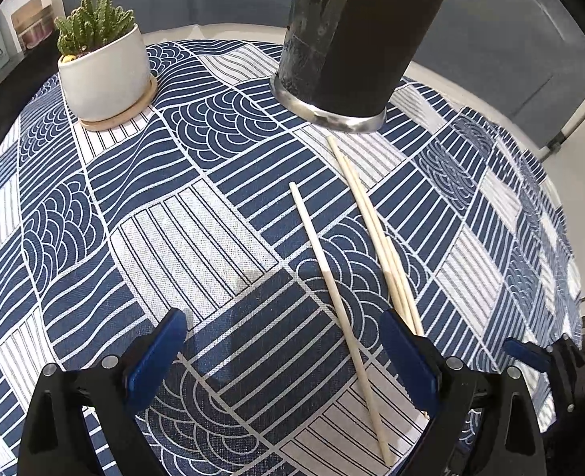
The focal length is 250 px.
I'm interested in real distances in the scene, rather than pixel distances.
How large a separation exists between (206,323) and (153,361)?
0.043 m

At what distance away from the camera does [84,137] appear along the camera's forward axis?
13.9cm

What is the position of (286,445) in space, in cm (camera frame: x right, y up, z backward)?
(-0.2, -10.5, -9.2)

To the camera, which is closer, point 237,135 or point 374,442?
point 374,442

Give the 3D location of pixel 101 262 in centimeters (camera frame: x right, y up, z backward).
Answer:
(-10.8, -1.3, -10.9)

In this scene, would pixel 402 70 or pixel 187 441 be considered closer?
pixel 187 441

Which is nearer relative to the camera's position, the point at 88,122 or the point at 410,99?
the point at 88,122

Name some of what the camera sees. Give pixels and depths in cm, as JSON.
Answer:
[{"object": "blue-and-white patterned tablecloth", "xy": [210, 239], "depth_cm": 12.9}, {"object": "wooden saucer", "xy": [122, 117], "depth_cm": 14.6}]

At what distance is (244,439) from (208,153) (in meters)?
0.172

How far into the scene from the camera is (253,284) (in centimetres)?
12.4

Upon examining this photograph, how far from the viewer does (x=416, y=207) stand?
0.172 metres

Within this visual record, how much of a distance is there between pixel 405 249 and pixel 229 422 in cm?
14.8

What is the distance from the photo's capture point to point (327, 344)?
4.69 inches

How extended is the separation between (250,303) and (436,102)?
0.356 m

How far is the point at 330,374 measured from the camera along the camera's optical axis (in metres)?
0.113

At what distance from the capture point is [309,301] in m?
0.127

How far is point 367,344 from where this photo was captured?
0.123 meters

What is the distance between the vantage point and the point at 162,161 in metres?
0.142
